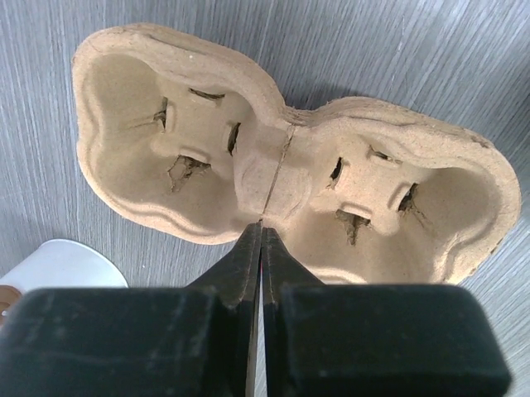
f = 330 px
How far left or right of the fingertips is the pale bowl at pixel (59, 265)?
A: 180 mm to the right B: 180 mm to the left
B: 180 mm to the left
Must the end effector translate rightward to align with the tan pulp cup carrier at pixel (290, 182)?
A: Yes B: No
A: Yes
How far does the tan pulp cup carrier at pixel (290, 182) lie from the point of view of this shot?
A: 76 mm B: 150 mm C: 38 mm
B: 150 mm
